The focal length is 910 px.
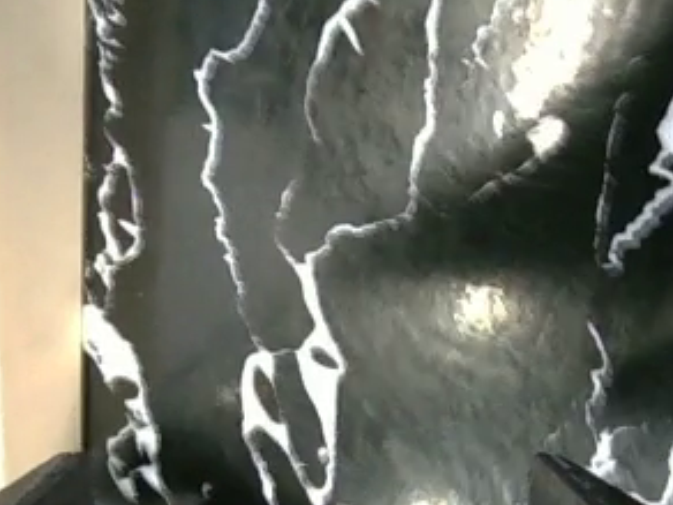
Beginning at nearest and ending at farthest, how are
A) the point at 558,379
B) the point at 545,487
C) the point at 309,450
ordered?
the point at 545,487
the point at 558,379
the point at 309,450

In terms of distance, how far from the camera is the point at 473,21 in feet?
0.481

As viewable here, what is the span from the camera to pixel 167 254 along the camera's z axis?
197mm

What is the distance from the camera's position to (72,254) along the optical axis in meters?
0.206

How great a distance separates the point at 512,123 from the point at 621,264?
29 mm

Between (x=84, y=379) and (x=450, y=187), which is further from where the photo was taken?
(x=84, y=379)

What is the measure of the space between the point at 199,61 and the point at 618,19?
0.256 feet

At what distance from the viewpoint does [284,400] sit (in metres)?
0.195

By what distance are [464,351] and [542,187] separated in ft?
0.115

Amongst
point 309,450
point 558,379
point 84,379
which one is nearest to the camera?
point 558,379

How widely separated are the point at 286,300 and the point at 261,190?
23 millimetres

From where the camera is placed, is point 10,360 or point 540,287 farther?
point 10,360

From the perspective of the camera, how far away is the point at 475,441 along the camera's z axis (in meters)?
0.173

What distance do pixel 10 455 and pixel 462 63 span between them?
14.1 cm

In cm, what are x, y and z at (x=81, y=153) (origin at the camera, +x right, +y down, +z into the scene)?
(-5.5, -2.1, 19.8)

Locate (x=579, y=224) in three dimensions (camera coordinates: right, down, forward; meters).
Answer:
(0.039, -0.004, 0.148)

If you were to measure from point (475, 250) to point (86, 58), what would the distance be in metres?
0.090

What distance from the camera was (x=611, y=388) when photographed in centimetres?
15.5

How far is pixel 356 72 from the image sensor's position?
0.524 ft

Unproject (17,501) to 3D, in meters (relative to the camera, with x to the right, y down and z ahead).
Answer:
(-0.043, 0.033, 0.117)

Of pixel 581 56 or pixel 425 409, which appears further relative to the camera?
pixel 425 409

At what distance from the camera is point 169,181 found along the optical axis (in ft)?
0.623

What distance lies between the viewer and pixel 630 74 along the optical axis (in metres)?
0.137
